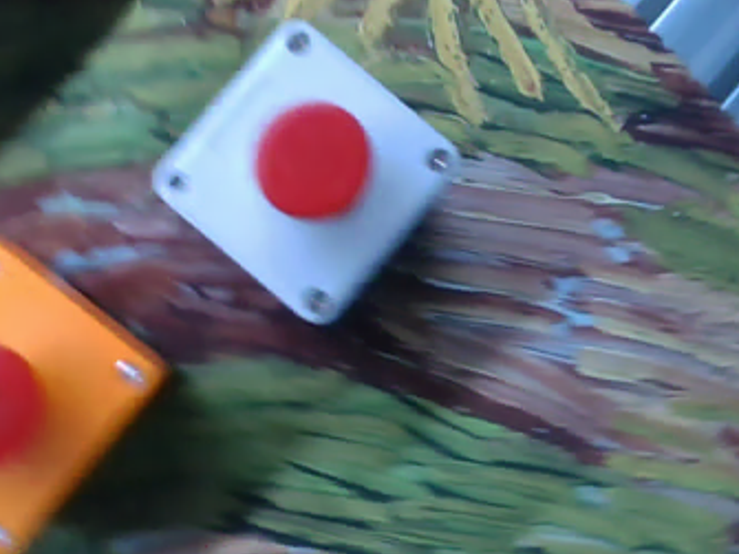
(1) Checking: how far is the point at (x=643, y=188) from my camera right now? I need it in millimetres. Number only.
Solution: 384
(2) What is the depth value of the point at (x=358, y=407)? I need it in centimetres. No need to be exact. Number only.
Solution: 37
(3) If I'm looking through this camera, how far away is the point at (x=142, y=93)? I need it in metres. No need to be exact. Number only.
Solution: 0.37
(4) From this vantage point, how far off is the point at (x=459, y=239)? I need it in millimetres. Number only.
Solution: 376
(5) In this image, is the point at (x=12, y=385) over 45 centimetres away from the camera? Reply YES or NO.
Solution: NO
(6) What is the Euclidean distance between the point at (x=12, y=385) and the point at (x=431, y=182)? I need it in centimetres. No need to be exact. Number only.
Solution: 14
